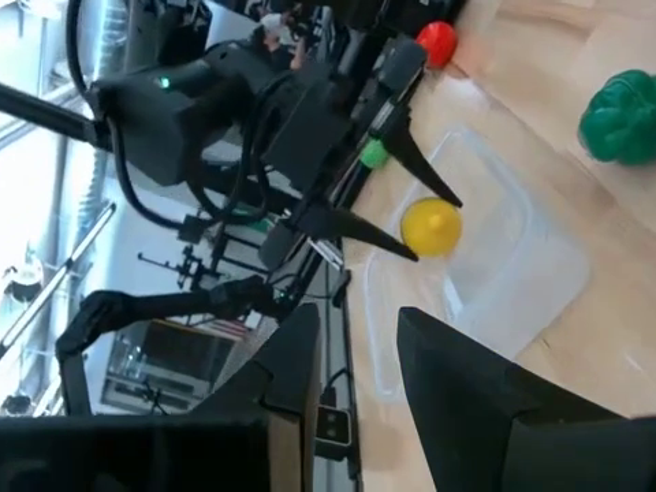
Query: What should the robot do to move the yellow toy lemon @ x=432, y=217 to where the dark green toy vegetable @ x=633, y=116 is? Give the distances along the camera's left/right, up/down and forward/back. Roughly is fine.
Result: Right 0.09 m / up 0.05 m / back 0.07 m.
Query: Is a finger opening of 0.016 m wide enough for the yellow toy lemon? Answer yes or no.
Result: No.
